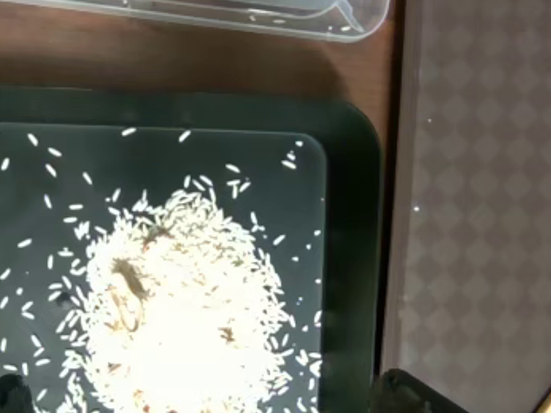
From where the picture was taken, the surface at <134, 326> is about 23.4 centimeters away.
The photo places the surface at <318, 253> at a depth of 25.5 centimeters.
The surface at <53, 45> is at a depth of 22.8 centimeters.
The camera is separated from the surface at <388, 313> by 26.3 centimeters.
The range from the camera to the surface at <416, 205> is 26.5 centimeters.
Seen from the camera, the surface at <412, 355> lies at a depth of 26.6 centimeters.
